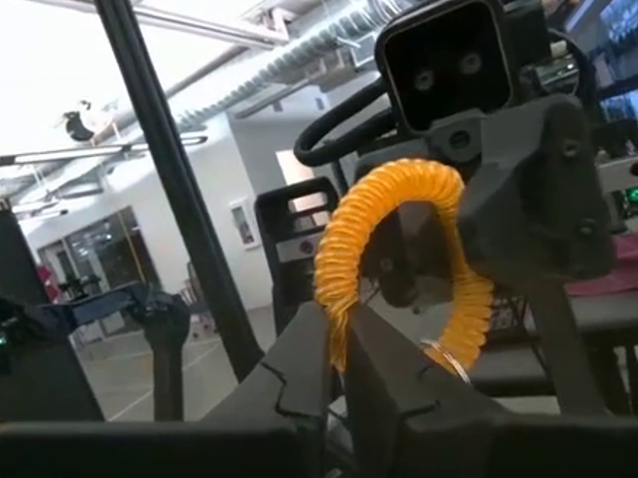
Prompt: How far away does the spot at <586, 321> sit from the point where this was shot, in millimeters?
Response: 761 mm

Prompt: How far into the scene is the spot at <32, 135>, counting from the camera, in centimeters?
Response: 413.0 cm

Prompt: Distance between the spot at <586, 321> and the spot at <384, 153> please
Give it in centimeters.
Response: 72.3 cm

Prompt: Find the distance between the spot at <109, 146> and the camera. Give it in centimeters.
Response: 460.8 cm

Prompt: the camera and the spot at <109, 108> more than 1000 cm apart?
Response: nope

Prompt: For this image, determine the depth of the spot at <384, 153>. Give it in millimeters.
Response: 177 mm

